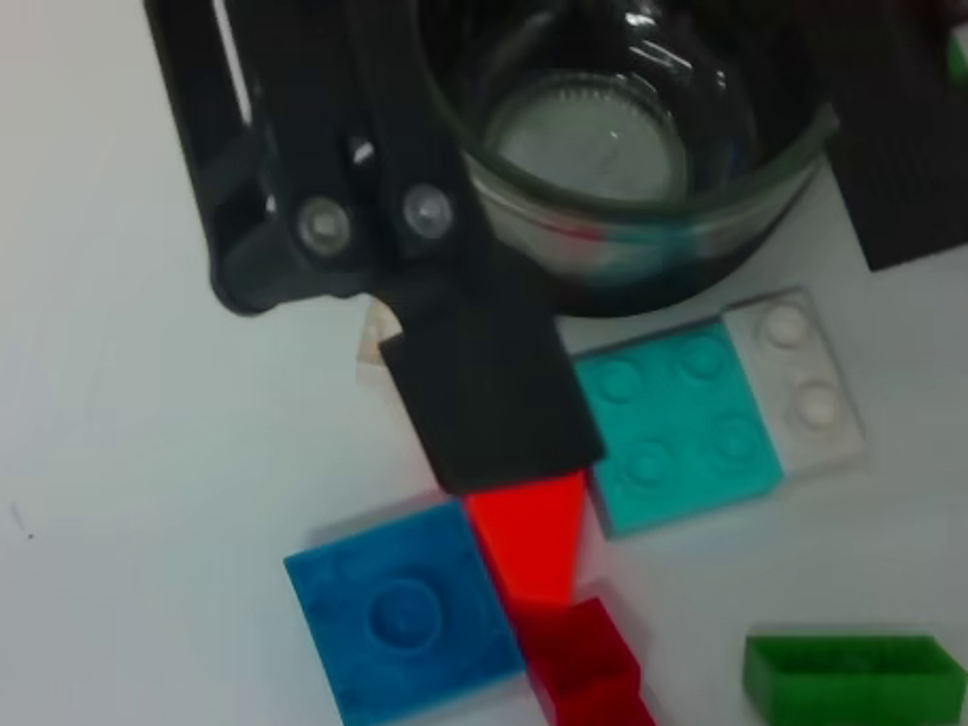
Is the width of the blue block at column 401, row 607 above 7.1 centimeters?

No.

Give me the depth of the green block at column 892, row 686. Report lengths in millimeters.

~209 millimeters.

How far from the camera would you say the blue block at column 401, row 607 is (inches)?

~8.5 inches.

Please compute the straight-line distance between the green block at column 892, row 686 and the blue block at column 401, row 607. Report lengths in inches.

~3.2 inches.

